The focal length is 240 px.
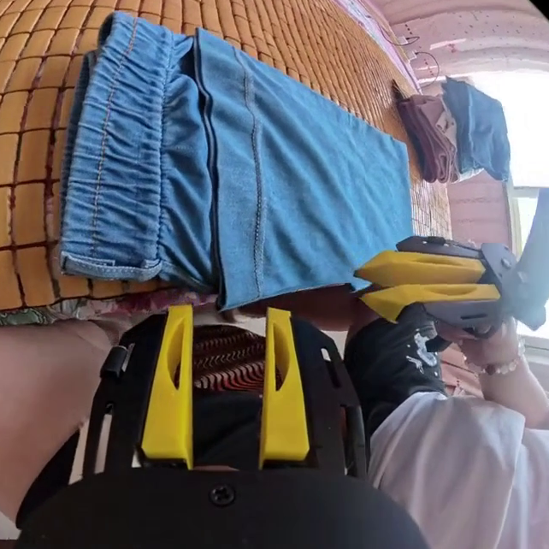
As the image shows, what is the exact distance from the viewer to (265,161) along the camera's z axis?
23.7 cm

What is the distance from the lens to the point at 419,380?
0.354 metres

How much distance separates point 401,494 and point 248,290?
0.788 feet

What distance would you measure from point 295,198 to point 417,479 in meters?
0.305

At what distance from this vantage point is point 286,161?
258 millimetres

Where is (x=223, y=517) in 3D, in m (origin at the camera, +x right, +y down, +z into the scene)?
(-0.008, 0.051, 0.033)

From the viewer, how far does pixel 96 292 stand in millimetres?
139

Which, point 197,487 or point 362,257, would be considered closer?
point 197,487

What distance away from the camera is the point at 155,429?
5.4cm

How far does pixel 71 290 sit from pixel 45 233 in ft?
0.144

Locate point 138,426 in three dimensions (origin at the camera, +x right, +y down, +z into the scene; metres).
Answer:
(-0.039, 0.044, 0.053)

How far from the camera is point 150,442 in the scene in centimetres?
5.0

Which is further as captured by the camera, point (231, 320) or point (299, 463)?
point (231, 320)

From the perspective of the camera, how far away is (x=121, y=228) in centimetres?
11.9

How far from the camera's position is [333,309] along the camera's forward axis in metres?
0.636

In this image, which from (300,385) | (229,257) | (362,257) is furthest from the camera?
(362,257)

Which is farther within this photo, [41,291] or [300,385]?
[41,291]

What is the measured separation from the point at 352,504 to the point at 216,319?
79.2 cm

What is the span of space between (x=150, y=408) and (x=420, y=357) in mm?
475

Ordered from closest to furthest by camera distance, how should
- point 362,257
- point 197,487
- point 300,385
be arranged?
point 197,487
point 300,385
point 362,257

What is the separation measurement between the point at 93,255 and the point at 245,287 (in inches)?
5.17

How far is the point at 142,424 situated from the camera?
54 millimetres

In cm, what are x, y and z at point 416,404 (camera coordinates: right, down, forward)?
(18.3, 15.0, 24.5)
